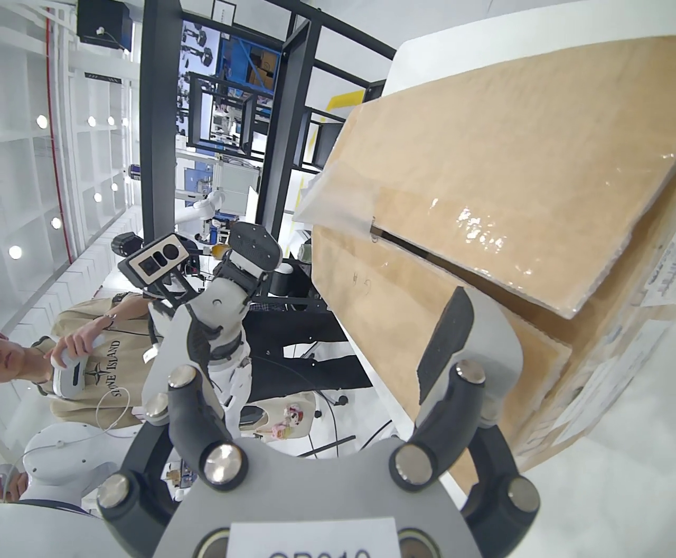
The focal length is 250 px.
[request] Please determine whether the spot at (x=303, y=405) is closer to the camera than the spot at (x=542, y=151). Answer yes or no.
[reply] no
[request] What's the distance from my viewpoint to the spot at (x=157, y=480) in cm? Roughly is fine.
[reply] about 7 cm
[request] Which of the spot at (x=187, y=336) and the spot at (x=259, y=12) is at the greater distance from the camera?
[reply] the spot at (x=259, y=12)
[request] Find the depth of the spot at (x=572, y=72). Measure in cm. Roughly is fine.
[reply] about 10 cm
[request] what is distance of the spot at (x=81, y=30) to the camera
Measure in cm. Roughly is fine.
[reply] about 249 cm
